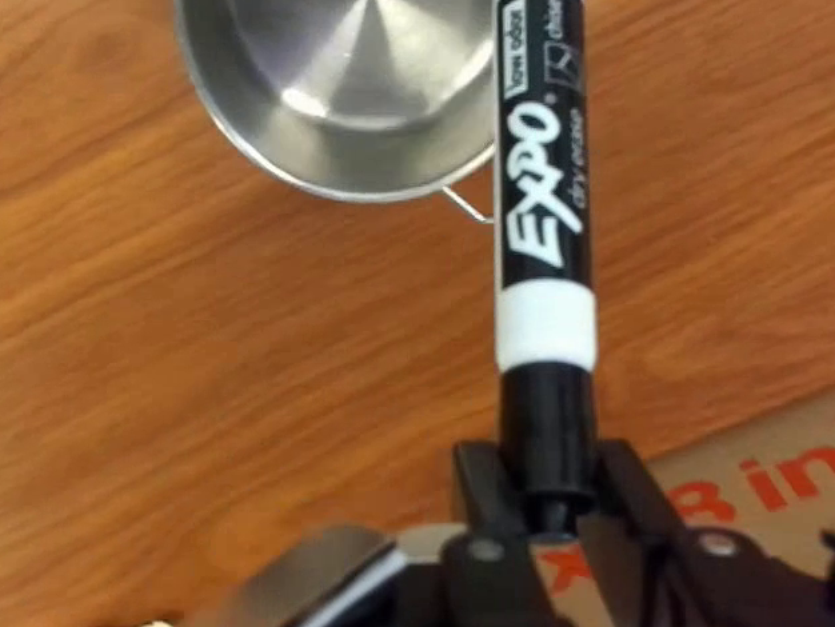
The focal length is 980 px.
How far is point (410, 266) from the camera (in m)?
0.350
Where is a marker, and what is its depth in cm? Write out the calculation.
Location: (543, 290)
Opposite edges: (497, 227), (587, 226)
Size in the image = sqrt((587 - 497)^2 + (227 - 226)^2) = 90 px
Real size ≈ 1.6 cm
Distance from the camera = focal length * real size / size in the image = 980 * 1.6 / 90 = 17.4 cm
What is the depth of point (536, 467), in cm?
15.4
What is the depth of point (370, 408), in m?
0.376
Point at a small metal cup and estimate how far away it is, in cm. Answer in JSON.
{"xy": [330, 3], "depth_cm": 30.6}
